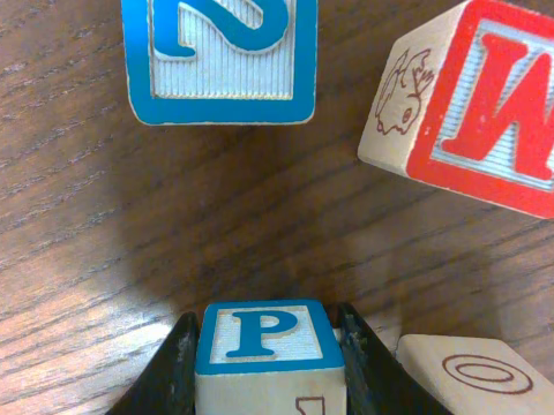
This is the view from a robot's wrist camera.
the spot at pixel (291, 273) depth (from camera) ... 9.9cm
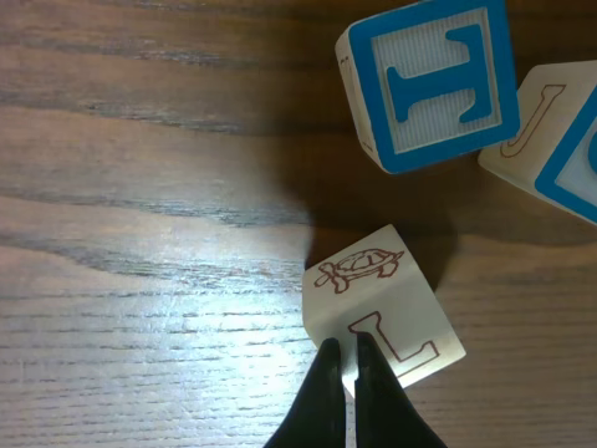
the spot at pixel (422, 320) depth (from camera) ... 9.4cm
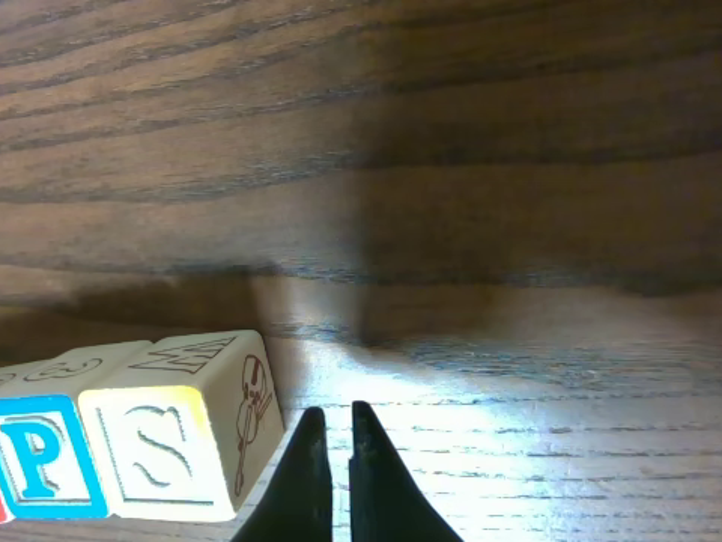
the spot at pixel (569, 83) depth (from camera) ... 9.2cm
